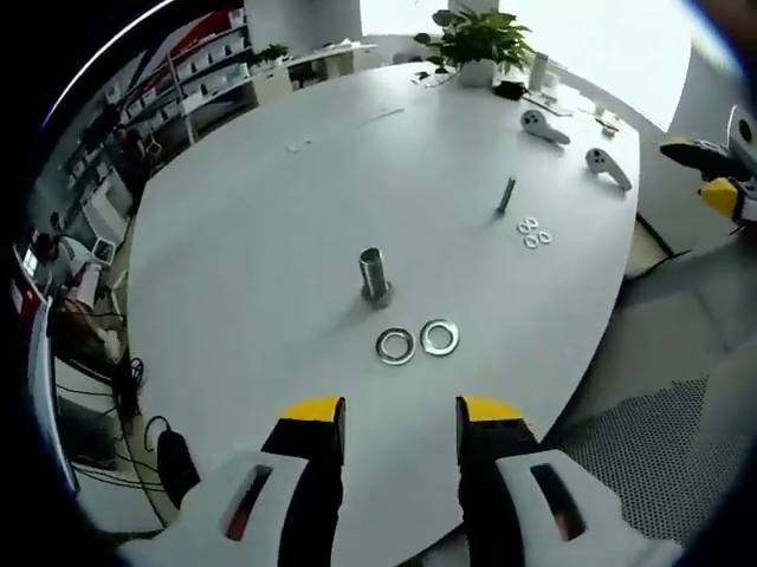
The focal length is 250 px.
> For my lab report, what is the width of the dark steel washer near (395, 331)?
Somewhere near 3.4 cm.
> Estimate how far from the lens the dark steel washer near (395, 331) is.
Depth: 22.8 cm.
